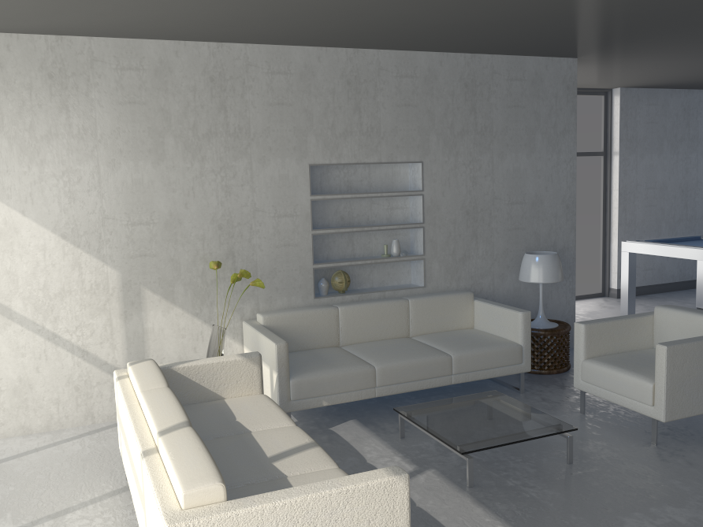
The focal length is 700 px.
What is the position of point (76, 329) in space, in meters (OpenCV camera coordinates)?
(-1.79, 0.43, 4.54)

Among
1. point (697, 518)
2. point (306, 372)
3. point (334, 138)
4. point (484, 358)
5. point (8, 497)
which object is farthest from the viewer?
point (334, 138)

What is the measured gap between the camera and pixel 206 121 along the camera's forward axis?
15.5 ft

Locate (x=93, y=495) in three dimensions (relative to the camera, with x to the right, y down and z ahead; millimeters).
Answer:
(-1319, 1188, 3576)

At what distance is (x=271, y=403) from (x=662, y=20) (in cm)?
341

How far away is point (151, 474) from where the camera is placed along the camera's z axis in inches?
94.0

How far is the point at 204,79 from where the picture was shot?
469cm

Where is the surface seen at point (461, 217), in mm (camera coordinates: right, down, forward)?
(880, -366, 5587)

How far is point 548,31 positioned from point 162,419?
3.56 m

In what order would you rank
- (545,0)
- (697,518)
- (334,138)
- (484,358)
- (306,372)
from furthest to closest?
(334,138)
(484,358)
(306,372)
(545,0)
(697,518)

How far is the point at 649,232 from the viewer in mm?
8556

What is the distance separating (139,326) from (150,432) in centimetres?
201

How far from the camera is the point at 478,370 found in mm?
4784

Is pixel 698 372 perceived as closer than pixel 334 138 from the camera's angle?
Yes

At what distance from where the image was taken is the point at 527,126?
574 cm

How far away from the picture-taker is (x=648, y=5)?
159 inches

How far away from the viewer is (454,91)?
5.44 m

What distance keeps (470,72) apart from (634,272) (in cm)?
304

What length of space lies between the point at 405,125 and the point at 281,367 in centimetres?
216

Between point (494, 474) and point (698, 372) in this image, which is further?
point (698, 372)

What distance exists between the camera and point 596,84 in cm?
778

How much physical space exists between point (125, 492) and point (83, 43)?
272cm

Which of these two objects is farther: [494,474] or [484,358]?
[484,358]
